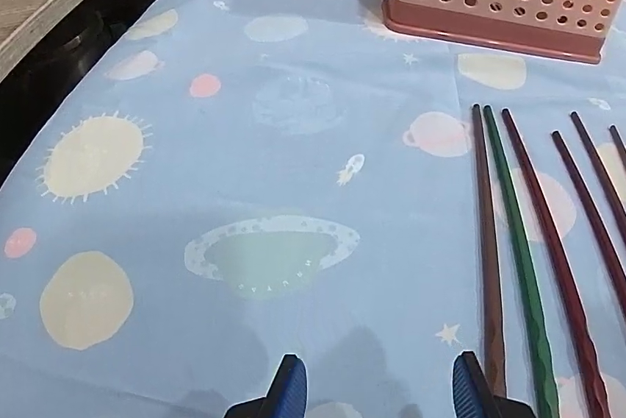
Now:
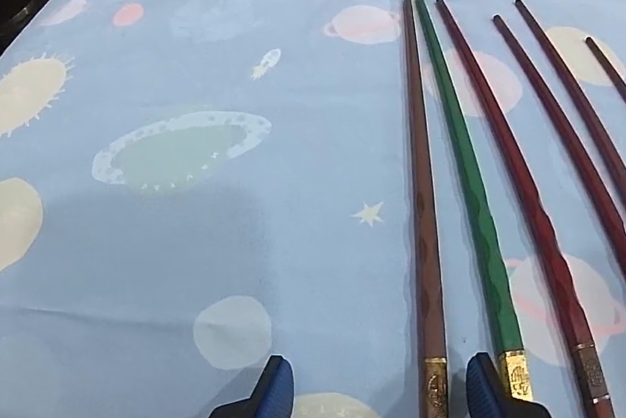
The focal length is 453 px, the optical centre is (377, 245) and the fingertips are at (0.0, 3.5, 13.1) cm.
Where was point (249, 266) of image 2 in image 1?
[345, 375]
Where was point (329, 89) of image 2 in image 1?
[411, 205]
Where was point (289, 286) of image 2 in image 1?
[380, 396]
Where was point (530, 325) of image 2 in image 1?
out of view
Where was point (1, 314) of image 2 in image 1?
[91, 392]
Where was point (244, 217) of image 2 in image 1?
[339, 329]
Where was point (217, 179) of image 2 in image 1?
[310, 288]
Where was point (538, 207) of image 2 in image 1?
[584, 331]
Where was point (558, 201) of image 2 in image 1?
[600, 325]
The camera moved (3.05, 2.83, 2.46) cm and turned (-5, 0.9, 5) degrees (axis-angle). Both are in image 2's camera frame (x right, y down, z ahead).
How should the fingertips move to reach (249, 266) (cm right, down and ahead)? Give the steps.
Match in image 1: (345, 375)
Lens distortion: small
Without the rotation = (345, 375) rotated by (5, -0.9, -5) degrees = (348, 336)
Disparity in x = 348 - 249 = 99 px
Pixels from centre = 348 - 377 = -29 px
Depth = (focal length * move right - pixels from centre * move ahead) / disparity = (453 * 3.05 - (-29) * 2.46) / 99 = (1381.65 - (-71.34)) / 99 = 1452.99 / 99 = 14.7 cm
Right of the camera ≈ -4.3 cm
Down from the camera ≈ 0.7 cm
From the fingertips = (right, down, depth) - fingertips = (-4.3, 0.7, 14.7) - (0.0, 3.5, 13.1) = (-4.3, -2.8, 1.6) cm
Between the fingers? no
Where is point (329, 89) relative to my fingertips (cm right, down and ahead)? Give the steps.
Match in image 1: (411, 205)
Lens distortion: too large to triangulate
Depth ≈ 18.5 cm
Right of the camera ≈ -2.1 cm
Down from the camera ≈ -6.7 cm
From the fingertips = (right, down, depth) - fingertips = (-2.1, -6.7, 18.5) - (0.0, 3.5, 13.1) = (-2.1, -10.2, 5.4) cm
Between the fingers? no
